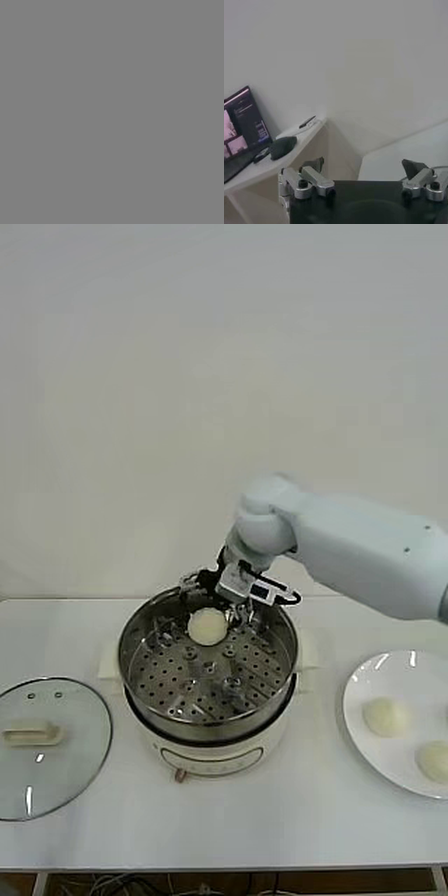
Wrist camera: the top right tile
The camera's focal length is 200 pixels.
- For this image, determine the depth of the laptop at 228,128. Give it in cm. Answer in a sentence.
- From the lens, the laptop at 228,128 is about 89.6 cm away.
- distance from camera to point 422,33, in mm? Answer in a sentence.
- The depth of point 422,33 is 607 mm.
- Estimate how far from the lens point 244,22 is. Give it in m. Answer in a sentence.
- The distance between the lens and point 244,22 is 0.766 m.
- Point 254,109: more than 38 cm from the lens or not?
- Yep
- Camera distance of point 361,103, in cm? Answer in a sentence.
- Point 361,103 is at a depth of 73.1 cm.
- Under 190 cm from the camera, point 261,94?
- Yep
